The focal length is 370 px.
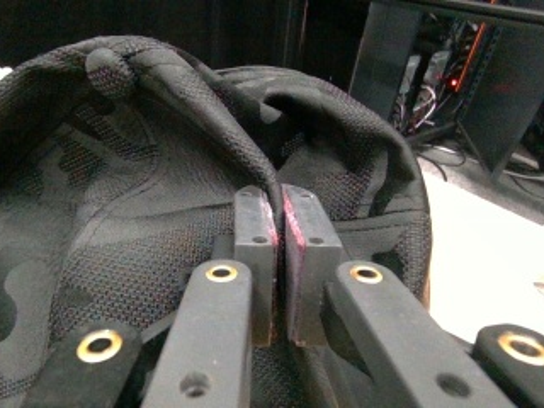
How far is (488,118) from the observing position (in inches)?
65.67

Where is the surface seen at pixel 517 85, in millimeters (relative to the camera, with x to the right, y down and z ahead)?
(936, -453, 1484)

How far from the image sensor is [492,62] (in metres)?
1.724

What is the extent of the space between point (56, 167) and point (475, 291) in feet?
1.166

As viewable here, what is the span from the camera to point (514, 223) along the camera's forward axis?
0.438 meters

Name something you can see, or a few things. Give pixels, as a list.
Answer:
- black mesh cap (138, 211)

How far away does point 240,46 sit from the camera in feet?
5.277

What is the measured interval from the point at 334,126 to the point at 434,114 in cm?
203.8

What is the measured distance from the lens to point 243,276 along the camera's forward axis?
71mm

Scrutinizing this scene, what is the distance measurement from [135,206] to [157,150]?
0.079ft

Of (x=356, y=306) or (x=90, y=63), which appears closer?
(x=356, y=306)

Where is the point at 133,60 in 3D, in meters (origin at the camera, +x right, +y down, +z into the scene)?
(-0.047, -0.049, 0.122)

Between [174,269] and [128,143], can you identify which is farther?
[128,143]

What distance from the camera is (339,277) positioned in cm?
7.2

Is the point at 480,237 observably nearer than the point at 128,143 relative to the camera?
No

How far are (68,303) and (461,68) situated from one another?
216.4 cm

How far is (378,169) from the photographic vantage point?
0.130 meters

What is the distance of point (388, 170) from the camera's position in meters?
0.129
